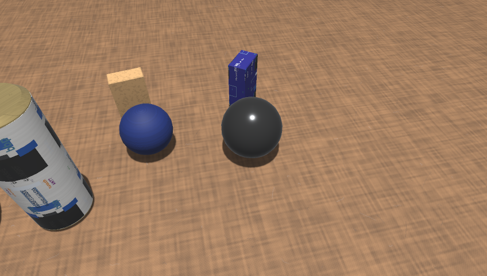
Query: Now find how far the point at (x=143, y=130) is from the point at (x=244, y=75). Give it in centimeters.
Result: 13
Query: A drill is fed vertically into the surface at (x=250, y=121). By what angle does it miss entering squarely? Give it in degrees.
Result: 36
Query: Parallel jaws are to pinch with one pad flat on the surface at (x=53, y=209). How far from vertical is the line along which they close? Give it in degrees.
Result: 90
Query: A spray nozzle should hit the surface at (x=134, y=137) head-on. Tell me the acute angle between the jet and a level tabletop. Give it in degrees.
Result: 27
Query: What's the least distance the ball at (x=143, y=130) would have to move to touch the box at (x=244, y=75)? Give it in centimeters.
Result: 8
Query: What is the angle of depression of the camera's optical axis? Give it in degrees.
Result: 47
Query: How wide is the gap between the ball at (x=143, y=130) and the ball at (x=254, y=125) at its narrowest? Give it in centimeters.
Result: 5
